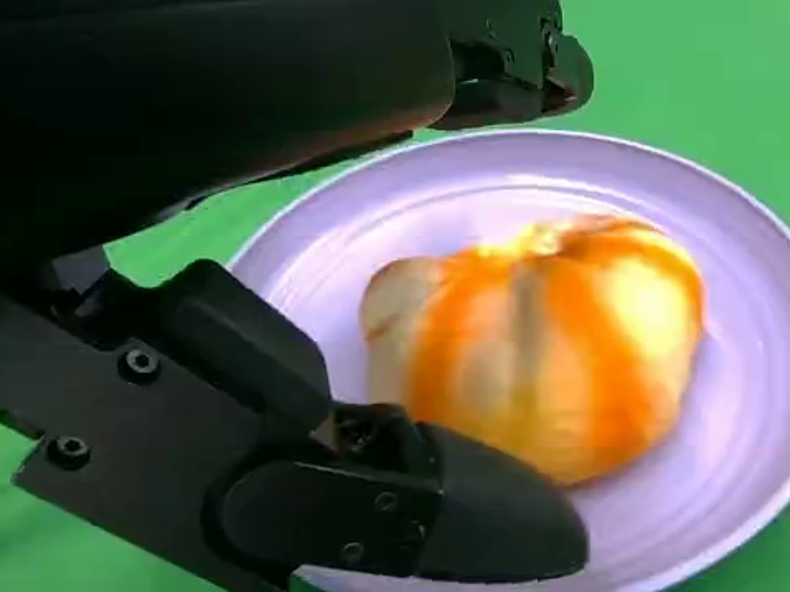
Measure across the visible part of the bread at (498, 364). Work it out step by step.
Real size: about 9.6 cm
Edges: (370, 389), (702, 326)
Size in the image = sqrt((702 - 370)^2 + (389 - 326)^2) = 338 px
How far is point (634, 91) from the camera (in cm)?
35.3
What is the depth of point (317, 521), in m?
0.090
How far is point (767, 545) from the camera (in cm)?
16.5
